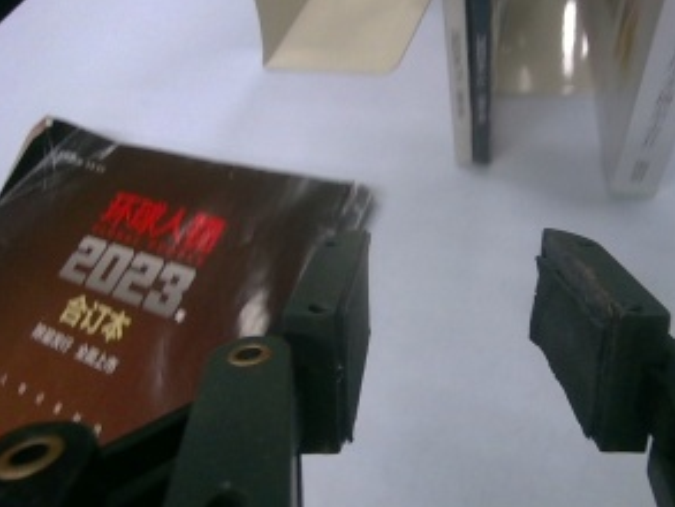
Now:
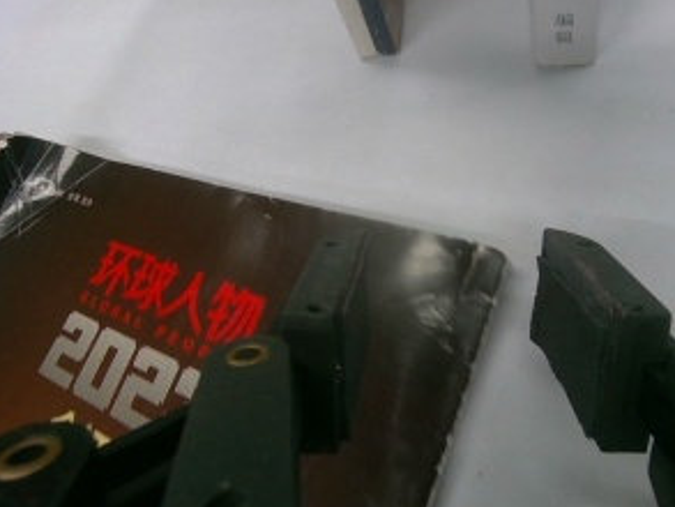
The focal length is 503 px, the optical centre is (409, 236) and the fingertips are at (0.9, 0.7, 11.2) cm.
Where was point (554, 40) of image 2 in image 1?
[629, 175]
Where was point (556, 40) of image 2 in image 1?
[632, 176]
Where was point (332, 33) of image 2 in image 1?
[432, 140]
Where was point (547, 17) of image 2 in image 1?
[628, 159]
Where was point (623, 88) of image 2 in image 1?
out of view
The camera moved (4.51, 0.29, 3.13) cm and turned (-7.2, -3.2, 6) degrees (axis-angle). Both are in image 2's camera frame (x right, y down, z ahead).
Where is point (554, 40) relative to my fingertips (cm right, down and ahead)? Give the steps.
Match in image 1: (629, 175)
Lens distortion: small
Without the rotation = (629, 175) rotated by (7.2, 3.2, -6) degrees = (658, 81)
Disparity in x = 658 - 554 = 104 px
Pixels from centre = 658 - 409 = 249 px
Depth = (focal length * move right - pixels from centre * move ahead) / disparity = (503 * 4.51 - 249 * 3.13) / 104 = (2268.53 - 779.37) / 104 = 1489.16 / 104 = 14.3 cm
Right of the camera = (x - centre x) * depth / focal length = (554 - 409) * 14.3 / 503 = 4.1 cm
Down from the camera = (y - centre y) * depth / focal length = (40 - 236) * 14.3 / 503 = -5.6 cm
From the fingertips = (right, down, depth) - fingertips = (4.1, -5.6, 14.3) - (0.9, 0.7, 11.2) = (3.2, -6.3, 3.1) cm
Between the fingers? no
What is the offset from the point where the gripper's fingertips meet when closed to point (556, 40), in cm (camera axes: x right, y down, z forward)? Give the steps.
Match in image 1: (632, 176)
Lens distortion: small
Without the rotation = (632, 176) rotated by (7.2, 3.2, -6) degrees = (662, 82)
Disparity in x = 662 - 556 = 106 px
Pixels from centre = 662 - 409 = 253 px
Depth = (focal length * move right - pixels from centre * move ahead) / disparity = (503 * 4.51 - 253 * 3.13) / 106 = (2268.53 - 791.89) / 106 = 1476.64 / 106 = 13.9 cm
Right of the camera = (x - centre x) * depth / focal length = (556 - 409) * 13.9 / 503 = 4.1 cm
Down from the camera = (y - centre y) * depth / focal length = (40 - 236) * 13.9 / 503 = -5.4 cm
From the fingertips = (right, down, depth) - fingertips = (4.1, -5.4, 13.9) - (0.9, 0.7, 11.2) = (3.2, -6.1, 2.7) cm
Between the fingers? no
